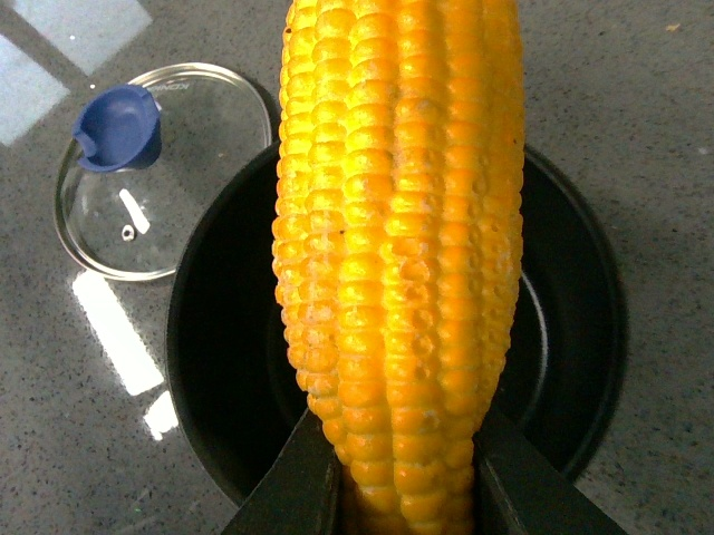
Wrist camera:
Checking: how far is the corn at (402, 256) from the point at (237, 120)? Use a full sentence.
The direct distance between the corn at (402, 256) and the point at (237, 120) works out to 10.7 in.
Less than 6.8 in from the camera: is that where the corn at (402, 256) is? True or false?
True.
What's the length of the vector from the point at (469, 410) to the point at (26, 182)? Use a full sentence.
The estimated distance from the point at (26, 182) to the point at (469, 410) is 15.3 in.
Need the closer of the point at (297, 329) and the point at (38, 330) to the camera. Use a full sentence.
Comparing the point at (297, 329) with the point at (38, 330), the nearer to the camera is the point at (297, 329).
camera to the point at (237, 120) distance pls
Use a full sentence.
The depth of the point at (237, 120) is 12.0 in.
